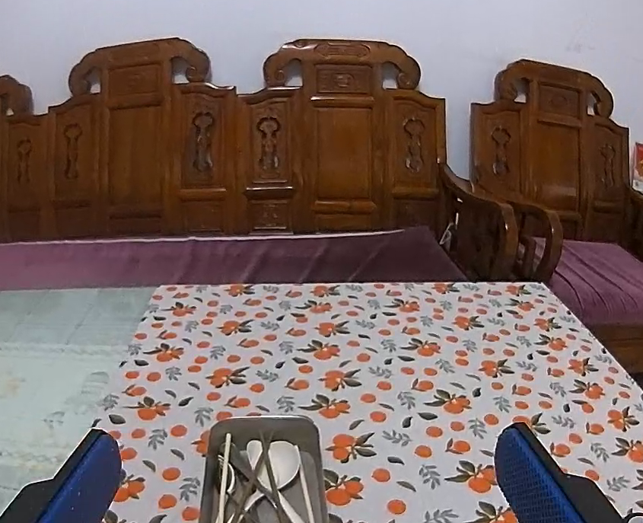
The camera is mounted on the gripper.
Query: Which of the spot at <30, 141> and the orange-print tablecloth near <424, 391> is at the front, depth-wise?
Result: The orange-print tablecloth near <424, 391> is closest.
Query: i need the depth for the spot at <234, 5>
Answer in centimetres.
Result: Looks like 141 centimetres.
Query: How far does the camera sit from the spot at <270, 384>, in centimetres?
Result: Its depth is about 65 centimetres.
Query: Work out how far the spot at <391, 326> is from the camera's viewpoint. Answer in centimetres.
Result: 80 centimetres, roughly.
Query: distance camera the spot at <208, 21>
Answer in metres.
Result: 1.42 metres from the camera.
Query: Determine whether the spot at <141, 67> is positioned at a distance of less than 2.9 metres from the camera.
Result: yes
